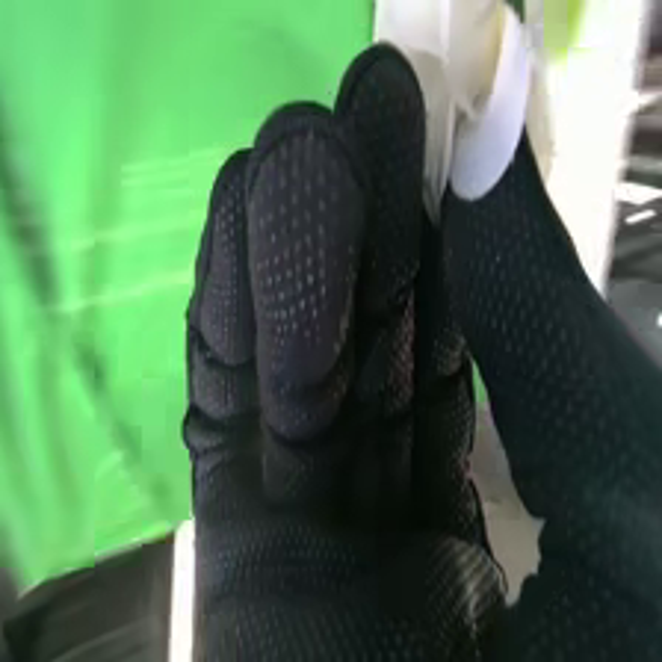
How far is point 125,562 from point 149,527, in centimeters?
Roughly 124.0 centimeters
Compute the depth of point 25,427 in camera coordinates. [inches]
Roughly 40.6 inches
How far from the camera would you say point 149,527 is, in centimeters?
Roughly 126.6 centimeters
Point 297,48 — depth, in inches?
Roughly 40.9 inches
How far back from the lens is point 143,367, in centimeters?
Roughly 114.3 centimeters
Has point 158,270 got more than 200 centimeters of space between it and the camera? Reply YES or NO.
NO
